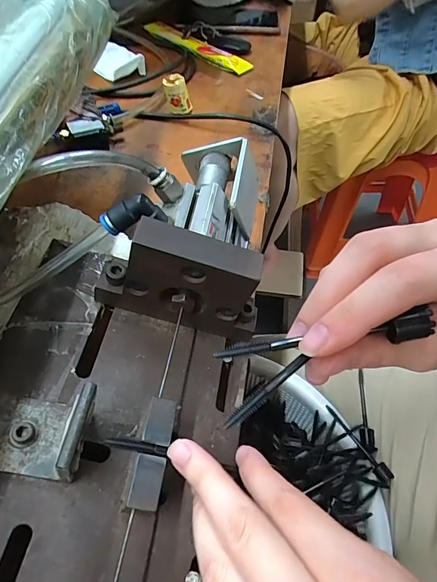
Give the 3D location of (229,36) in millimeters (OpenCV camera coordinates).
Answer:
(17, -390, 590)

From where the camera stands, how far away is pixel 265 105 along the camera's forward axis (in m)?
0.479

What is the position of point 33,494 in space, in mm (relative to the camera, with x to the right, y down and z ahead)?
(-88, 97, 189)

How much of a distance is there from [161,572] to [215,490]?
0.066 m

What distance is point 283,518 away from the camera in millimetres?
147

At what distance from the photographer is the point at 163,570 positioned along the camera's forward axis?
0.189m

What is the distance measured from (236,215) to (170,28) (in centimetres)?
50.6

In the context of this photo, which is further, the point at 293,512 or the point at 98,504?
the point at 98,504

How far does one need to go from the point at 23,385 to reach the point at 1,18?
24.2 cm

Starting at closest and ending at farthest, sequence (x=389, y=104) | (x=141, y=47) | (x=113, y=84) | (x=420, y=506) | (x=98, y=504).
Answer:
(x=98, y=504), (x=420, y=506), (x=113, y=84), (x=141, y=47), (x=389, y=104)

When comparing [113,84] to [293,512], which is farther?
[113,84]

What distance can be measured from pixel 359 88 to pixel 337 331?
69.0cm

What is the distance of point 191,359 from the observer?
0.248 meters

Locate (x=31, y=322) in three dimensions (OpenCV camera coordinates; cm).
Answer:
(-11.0, 1.8, 23.1)

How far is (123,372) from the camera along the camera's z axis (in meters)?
0.232

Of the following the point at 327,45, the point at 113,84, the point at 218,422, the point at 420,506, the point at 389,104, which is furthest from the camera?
the point at 327,45

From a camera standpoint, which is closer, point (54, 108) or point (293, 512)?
point (293, 512)

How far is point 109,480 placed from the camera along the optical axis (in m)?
0.202

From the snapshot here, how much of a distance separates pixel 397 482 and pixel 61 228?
1.241 feet

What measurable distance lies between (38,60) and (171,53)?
0.391 metres

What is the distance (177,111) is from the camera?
18.16 inches

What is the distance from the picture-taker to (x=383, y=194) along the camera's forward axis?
137.1 centimetres

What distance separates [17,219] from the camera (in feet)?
0.952
